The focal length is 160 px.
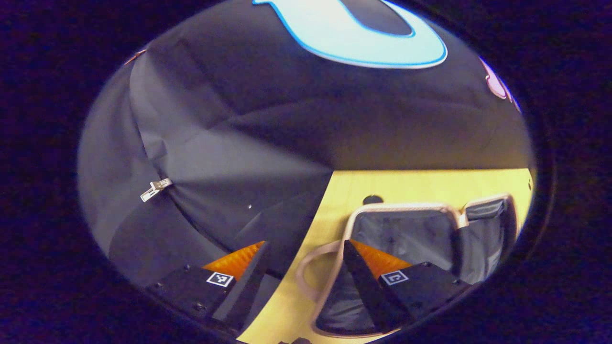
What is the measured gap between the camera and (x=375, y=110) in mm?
248

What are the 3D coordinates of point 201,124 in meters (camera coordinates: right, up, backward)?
(-0.282, 0.151, -0.312)

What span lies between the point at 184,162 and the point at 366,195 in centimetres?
51.1

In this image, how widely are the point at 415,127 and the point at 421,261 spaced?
29.8 centimetres

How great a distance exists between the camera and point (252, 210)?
465 mm

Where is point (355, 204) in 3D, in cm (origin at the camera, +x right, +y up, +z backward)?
(12.5, -9.1, -40.1)

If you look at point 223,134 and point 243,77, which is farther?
point 223,134

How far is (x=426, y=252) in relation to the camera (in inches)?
7.20

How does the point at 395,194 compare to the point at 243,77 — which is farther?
the point at 395,194

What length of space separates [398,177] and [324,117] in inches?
12.10

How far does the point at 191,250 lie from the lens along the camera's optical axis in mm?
304

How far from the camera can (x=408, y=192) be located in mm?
367

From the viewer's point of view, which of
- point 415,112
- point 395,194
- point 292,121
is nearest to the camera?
point 415,112

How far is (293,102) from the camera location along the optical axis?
27.3 centimetres

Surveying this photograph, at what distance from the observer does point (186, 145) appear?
304 millimetres

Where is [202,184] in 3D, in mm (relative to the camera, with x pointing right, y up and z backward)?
(-295, -30, -354)

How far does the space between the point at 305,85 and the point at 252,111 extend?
5.60 inches

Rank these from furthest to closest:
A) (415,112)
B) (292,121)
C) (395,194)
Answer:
(395,194) > (292,121) > (415,112)

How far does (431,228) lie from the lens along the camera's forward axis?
0.693 feet

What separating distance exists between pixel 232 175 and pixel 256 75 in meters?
0.302

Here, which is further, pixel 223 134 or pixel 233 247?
pixel 233 247

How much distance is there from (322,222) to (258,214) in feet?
0.733

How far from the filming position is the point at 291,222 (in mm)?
552
